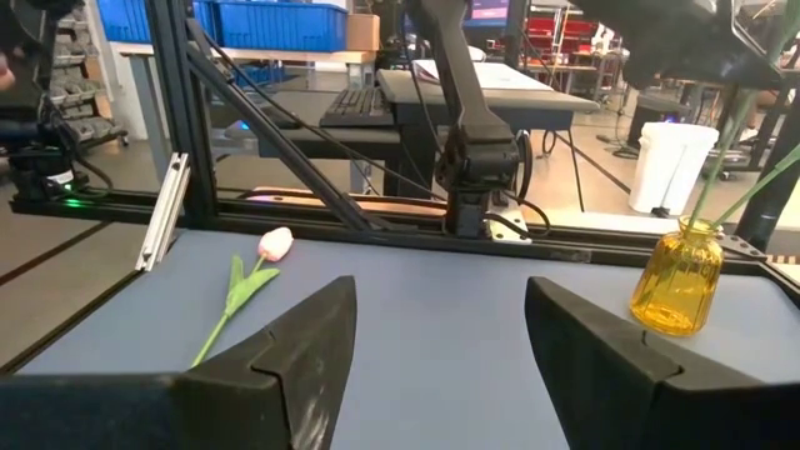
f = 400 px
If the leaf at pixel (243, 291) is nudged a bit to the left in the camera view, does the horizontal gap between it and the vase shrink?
no

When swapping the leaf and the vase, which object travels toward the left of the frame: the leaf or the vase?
the vase

